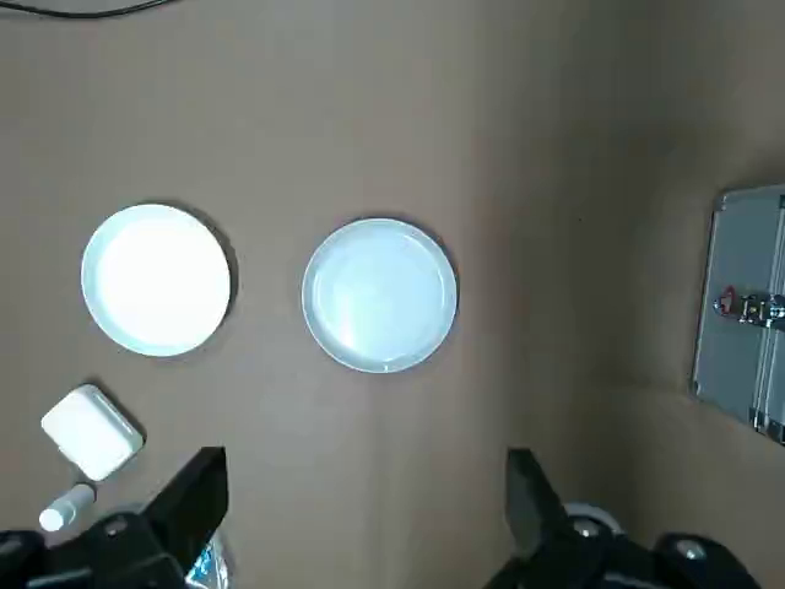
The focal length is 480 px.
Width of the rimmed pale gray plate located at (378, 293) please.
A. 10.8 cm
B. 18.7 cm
B.
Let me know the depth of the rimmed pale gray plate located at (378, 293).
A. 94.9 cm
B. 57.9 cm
B.
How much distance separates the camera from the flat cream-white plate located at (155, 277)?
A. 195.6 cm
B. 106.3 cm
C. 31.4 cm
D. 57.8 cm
D.
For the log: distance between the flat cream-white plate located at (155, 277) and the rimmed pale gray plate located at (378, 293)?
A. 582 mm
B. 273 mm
B.
